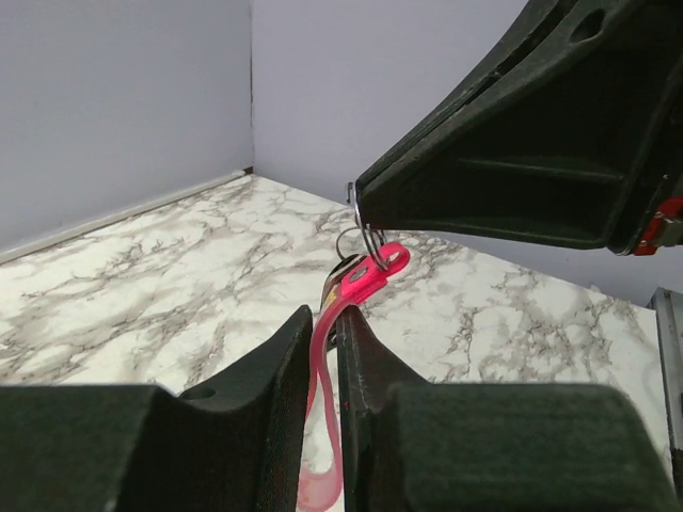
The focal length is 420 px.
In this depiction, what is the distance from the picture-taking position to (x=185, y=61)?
0.664 metres

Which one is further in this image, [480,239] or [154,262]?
[480,239]

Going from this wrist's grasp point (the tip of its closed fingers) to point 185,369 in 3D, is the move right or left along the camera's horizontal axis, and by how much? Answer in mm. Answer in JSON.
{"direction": "left", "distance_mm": 142}

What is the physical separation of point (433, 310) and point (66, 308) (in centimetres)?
40.9

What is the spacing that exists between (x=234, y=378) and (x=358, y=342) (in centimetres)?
3.3

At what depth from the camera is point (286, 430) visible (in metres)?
0.085

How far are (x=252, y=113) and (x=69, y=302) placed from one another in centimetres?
52.5

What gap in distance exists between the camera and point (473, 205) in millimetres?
137

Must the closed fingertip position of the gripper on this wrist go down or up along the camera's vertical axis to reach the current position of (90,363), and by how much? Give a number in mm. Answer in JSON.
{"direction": "down", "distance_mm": 75}

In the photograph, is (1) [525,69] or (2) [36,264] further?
(2) [36,264]

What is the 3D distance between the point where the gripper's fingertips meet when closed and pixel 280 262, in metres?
0.423

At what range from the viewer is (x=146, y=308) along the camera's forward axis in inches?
17.93

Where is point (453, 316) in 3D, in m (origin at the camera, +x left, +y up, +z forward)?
(-0.129, -0.065, 0.502)

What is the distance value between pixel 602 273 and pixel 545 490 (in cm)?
69.6

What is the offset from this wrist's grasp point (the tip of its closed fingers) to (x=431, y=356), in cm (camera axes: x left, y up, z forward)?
(-9.7, -8.1, 28.8)

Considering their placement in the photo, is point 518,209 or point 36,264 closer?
point 518,209

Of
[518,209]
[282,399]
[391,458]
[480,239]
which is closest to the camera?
[391,458]

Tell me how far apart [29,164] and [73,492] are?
0.639m

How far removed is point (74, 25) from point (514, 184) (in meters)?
0.609

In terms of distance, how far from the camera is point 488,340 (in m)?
0.470

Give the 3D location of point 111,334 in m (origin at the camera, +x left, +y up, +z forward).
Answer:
(0.235, -0.073, 0.416)

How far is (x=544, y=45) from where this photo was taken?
0.114 metres

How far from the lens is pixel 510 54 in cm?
12.4

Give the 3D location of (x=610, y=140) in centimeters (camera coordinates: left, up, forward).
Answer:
(-7.8, 3.6, 12.2)

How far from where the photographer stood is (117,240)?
57.0 centimetres

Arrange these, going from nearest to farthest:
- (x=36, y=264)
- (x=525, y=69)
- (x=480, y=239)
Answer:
(x=525, y=69), (x=36, y=264), (x=480, y=239)

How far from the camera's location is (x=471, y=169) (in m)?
0.130
